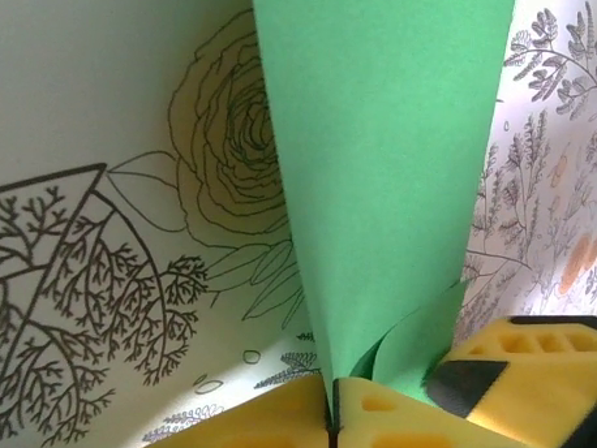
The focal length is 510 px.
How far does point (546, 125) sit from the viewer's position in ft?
0.571

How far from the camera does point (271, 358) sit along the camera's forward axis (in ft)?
0.355

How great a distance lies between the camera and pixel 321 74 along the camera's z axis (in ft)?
0.260

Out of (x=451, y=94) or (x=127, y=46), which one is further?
(x=451, y=94)

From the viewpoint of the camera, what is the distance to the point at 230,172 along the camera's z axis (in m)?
0.082

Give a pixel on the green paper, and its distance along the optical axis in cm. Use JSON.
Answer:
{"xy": [383, 112], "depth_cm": 9.4}

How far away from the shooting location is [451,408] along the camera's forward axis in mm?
161

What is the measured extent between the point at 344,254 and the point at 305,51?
0.139 feet

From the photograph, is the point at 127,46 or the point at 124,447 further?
the point at 124,447

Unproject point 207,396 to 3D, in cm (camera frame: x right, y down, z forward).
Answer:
(-1.7, 3.3, 9.8)

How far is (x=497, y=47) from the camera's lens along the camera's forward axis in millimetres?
113

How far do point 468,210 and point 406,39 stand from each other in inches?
2.38

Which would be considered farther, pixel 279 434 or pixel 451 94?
pixel 451 94

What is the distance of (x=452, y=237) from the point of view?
5.36 inches

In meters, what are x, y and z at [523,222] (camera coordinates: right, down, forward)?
(0.087, -0.001, 0.193)

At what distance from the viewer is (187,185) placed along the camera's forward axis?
0.252 ft

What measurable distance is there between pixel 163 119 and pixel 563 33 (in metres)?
0.141

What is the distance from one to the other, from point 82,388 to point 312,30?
0.208ft
